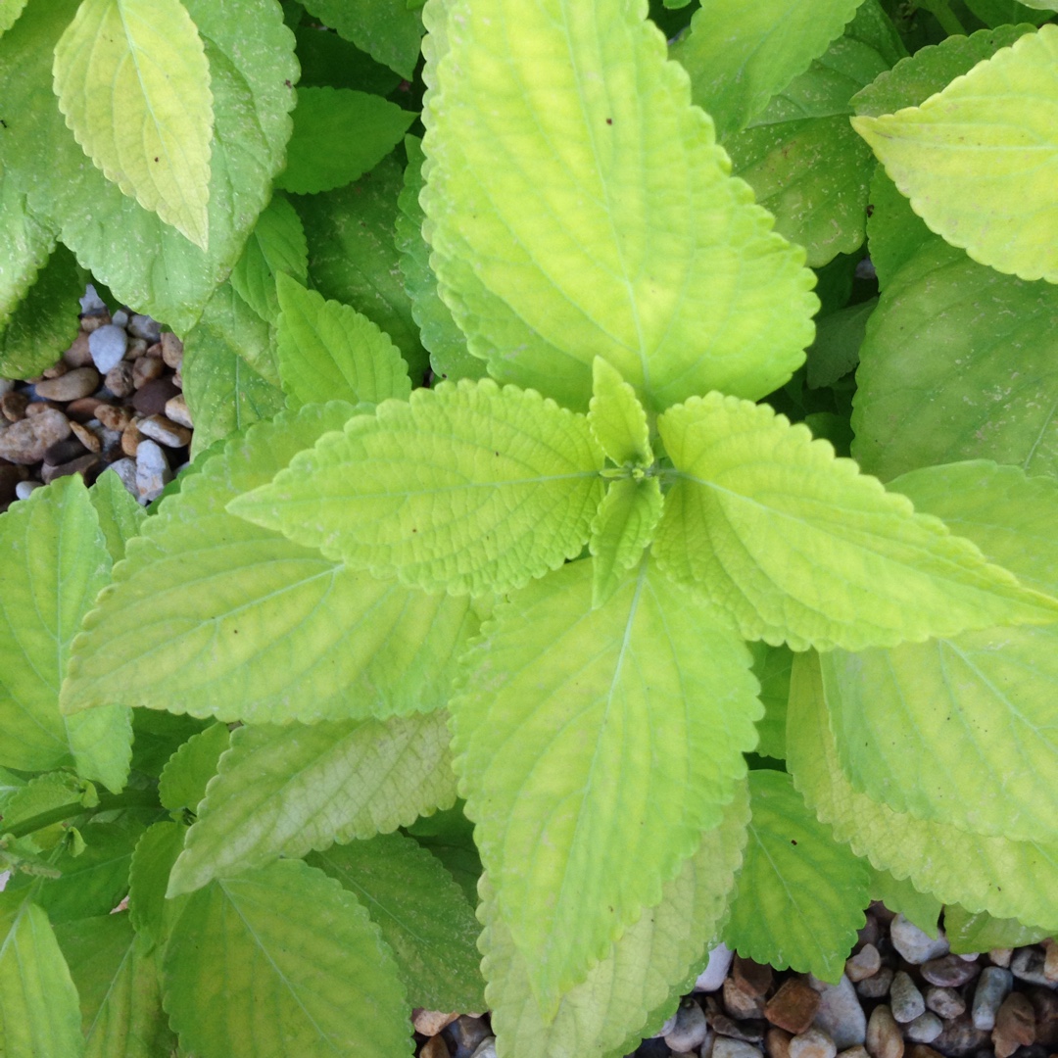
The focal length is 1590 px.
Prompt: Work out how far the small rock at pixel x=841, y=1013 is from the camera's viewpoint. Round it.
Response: 49 cm

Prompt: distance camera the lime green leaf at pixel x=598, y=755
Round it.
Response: 32 cm

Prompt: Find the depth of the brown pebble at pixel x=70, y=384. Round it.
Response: 56 cm

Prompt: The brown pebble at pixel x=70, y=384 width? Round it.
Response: 1 cm

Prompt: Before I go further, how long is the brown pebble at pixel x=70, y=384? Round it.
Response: 2 cm

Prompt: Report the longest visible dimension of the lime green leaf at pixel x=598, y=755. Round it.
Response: 9 cm

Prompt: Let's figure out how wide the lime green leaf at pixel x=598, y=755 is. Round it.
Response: 6 cm

